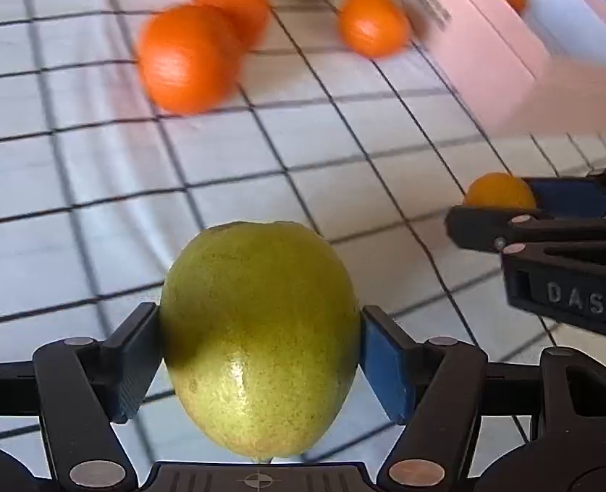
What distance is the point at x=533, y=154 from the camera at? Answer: Its depth is about 32cm.
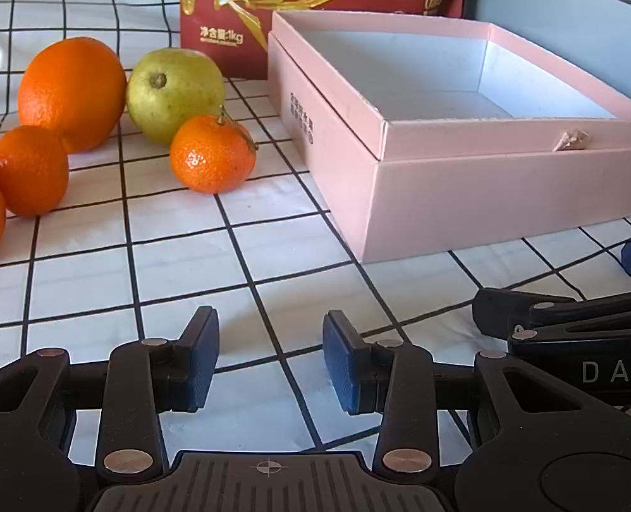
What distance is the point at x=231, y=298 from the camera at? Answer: Its depth is about 19cm.
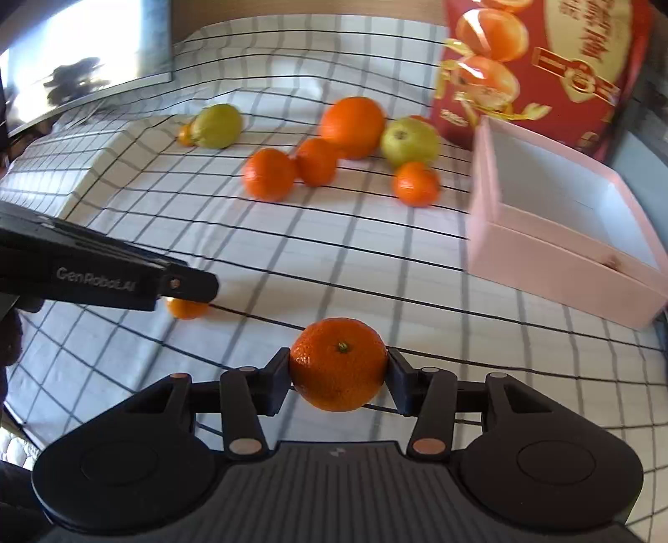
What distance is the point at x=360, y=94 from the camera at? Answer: Its depth is about 38cm.
